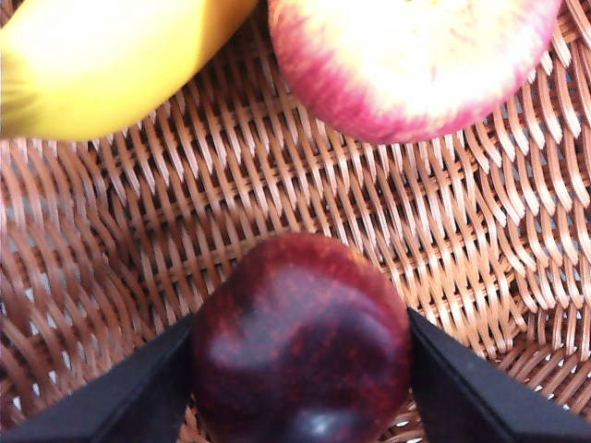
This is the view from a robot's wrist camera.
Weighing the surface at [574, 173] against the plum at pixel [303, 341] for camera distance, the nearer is the plum at pixel [303, 341].
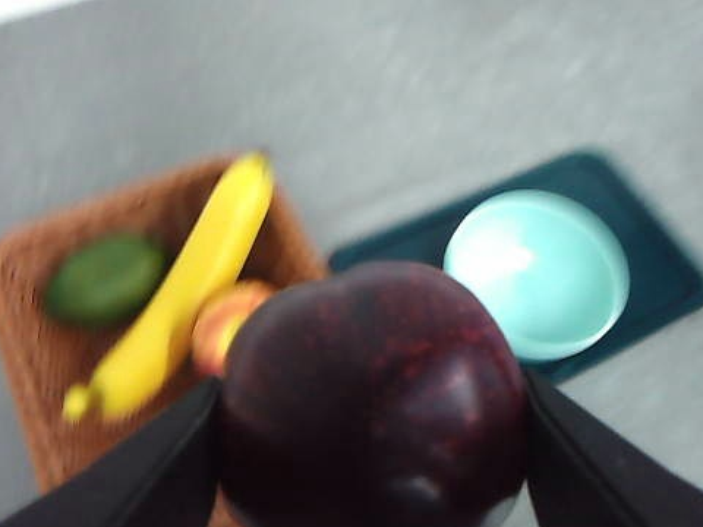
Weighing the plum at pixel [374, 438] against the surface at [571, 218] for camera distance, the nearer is the plum at pixel [374, 438].
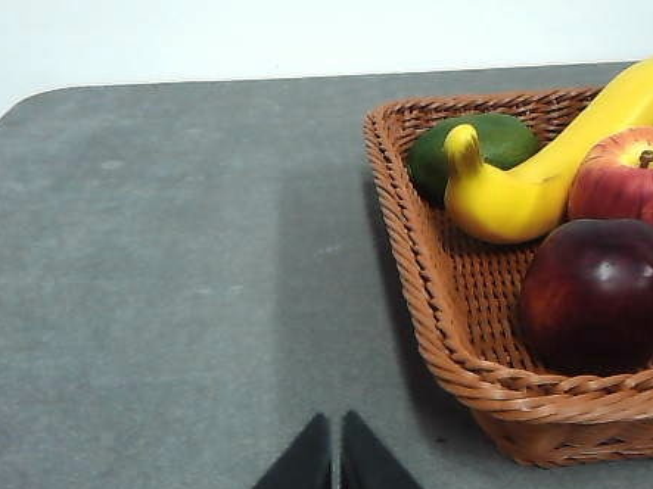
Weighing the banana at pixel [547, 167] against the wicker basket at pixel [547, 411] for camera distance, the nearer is the wicker basket.
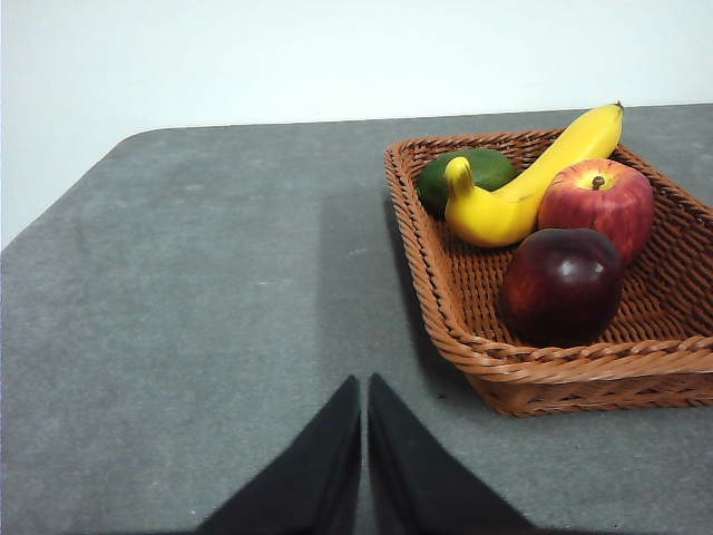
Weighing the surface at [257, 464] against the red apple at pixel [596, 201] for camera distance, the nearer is the surface at [257, 464].
